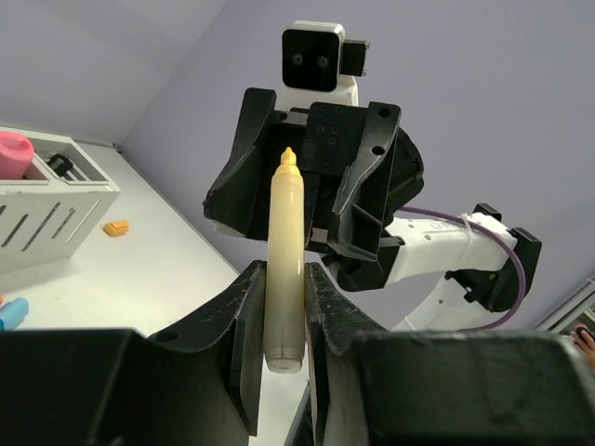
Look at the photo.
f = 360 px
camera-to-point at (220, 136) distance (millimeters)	887
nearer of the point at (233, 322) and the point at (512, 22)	point at (233, 322)
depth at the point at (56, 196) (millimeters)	383
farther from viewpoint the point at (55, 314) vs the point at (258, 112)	point at (55, 314)
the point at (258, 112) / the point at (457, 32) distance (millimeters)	703
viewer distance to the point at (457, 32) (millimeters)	749
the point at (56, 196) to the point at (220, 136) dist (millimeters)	543
